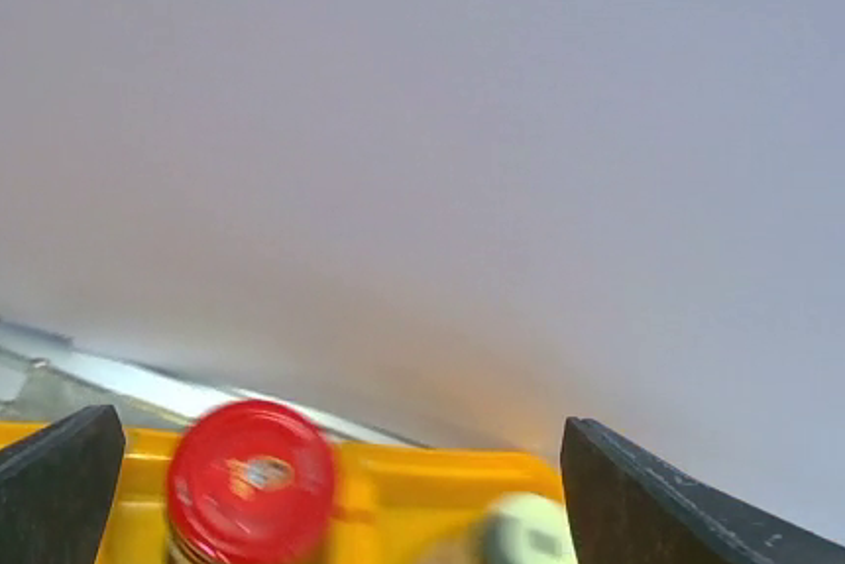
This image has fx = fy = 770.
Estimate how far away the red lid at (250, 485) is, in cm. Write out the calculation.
True size: about 6.1 cm
Opposite edges: (168, 478), (332, 492)
Apparent size = sqrt((332 - 168)^2 + (492 - 478)^2) = 165 px
Distance from the camera = focal length * true size / apparent size = 770 * 6.1 / 165 = 28.5 cm
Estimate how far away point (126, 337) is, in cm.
42.6
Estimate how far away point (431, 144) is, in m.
0.245
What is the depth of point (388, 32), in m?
0.217
